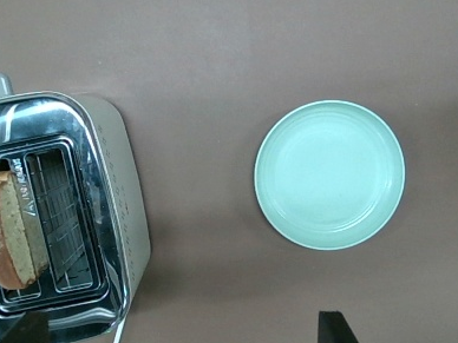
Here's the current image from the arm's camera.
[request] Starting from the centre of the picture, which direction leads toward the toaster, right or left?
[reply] left
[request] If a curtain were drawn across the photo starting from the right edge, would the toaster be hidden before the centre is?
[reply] no
